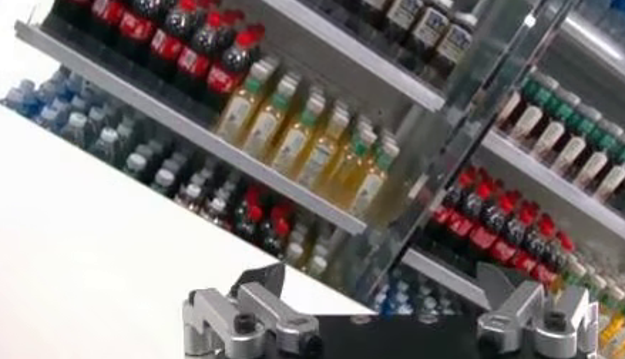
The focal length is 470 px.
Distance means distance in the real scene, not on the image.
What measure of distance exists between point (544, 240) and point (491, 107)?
438 millimetres

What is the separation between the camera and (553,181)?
1.126 m

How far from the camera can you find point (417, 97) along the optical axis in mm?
1073

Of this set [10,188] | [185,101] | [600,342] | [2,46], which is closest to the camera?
[10,188]

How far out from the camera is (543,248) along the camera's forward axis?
1177 mm

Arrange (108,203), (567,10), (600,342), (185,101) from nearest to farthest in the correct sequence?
1. (108,203)
2. (567,10)
3. (185,101)
4. (600,342)

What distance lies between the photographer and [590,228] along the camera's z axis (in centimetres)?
150.9

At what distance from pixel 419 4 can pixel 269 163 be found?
0.505 meters

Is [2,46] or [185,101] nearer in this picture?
[185,101]

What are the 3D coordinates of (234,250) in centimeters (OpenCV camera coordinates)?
(-9.0, 8.2, 56.4)

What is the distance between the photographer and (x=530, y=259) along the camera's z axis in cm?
118.5

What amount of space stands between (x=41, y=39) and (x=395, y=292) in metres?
1.050

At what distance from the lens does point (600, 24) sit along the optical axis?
1048mm

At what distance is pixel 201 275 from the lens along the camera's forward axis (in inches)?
19.23

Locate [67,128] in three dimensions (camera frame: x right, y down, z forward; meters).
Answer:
(-0.542, -0.114, 1.092)

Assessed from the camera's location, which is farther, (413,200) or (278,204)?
(278,204)

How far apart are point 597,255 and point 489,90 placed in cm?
88.8

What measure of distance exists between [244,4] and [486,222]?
88.4 cm

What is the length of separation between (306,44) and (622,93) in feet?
3.002

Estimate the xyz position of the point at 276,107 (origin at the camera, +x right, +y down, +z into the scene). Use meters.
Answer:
(-0.079, -0.166, 1.088)

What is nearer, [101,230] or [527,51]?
[101,230]

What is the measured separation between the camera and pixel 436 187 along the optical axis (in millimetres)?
1009

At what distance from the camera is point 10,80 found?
61.01 inches
